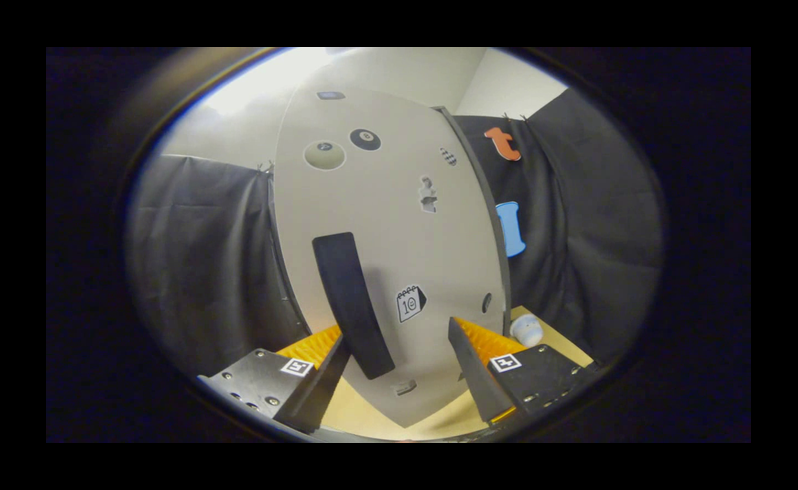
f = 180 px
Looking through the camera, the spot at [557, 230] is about 70.3 centimeters away.
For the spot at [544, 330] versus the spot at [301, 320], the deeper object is the spot at [301, 320].
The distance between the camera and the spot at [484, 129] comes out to 69.6 centimeters.
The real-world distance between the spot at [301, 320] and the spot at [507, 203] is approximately 132.0 centimeters.
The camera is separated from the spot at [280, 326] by 78.2 centimeters.
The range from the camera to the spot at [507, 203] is 74.6 centimeters.
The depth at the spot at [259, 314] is 68.3 centimeters.
